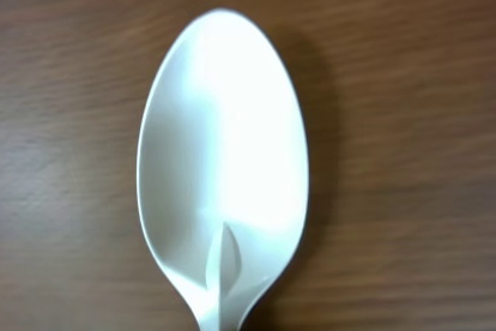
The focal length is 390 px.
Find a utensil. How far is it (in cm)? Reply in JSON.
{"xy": [221, 145], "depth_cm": 8.8}
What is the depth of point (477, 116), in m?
0.080
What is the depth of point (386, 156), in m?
0.085
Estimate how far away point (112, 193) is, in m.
0.100
